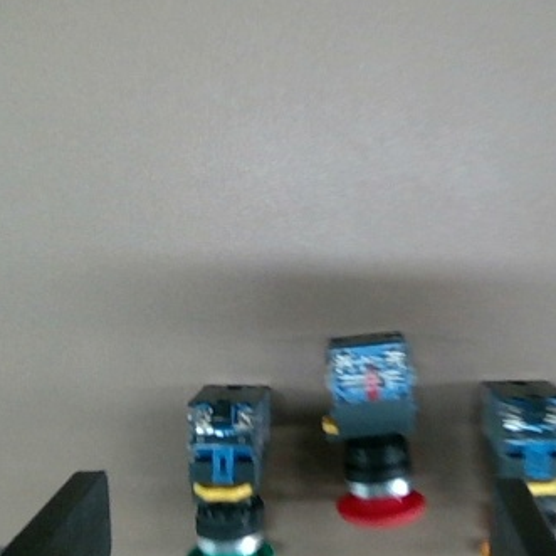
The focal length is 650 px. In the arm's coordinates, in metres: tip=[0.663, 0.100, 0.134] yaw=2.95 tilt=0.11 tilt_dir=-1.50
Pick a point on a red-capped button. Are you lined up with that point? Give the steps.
Red-capped button: at (373, 439)
Where the gripper would land: (327, 397)
Error right in the image ≈ 0.019 m
Error up in the image ≈ -0.019 m
Image right, in the arm's axes = (cos(yaw), sin(yaw)) = (cos(2.95), sin(2.95)) = (-0.982, 0.190)
Image up, in the arm's axes = (-sin(yaw), cos(yaw)) = (-0.190, -0.982)
Move = error right × image right + error up × image up = 0.019 × (-0.982, 0.190) + (-0.019) × (-0.190, -0.982) = (-0.015, 0.022) m
Target = tip + move = (0.663, 0.100) + (-0.015, 0.022) = (0.648, 0.122) m
Length of the move = √((-0.015)² + 0.022²) = 0.027 m
Lined up (within 0.02 m)? 0.027 ≥ 0.02, so no
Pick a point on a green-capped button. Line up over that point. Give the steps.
Green-capped button: at (227, 484)
Where the gripper would land: (327, 397)
Error right in the image ≈ -0.040 m
Error up in the image ≈ -0.034 m
Image right, in the arm's axes = (cos(yaw), sin(yaw)) = (cos(2.95), sin(2.95)) = (-0.982, 0.190)
Image up, in the arm's axes = (-sin(yaw), cos(yaw)) = (-0.190, -0.982)
Move = error right × image right + error up × image up = -0.040 × (-0.982, 0.190) + (-0.034) × (-0.190, -0.982) = (0.046, 0.026) m
Target = tip + move = (0.663, 0.100) + (0.046, 0.026) = (0.709, 0.126) m
Length of the move = √(0.046² + 0.026²) = 0.053 m
Lined up before the move (within 0.02 m)? 0.053 ≥ 0.02, so no
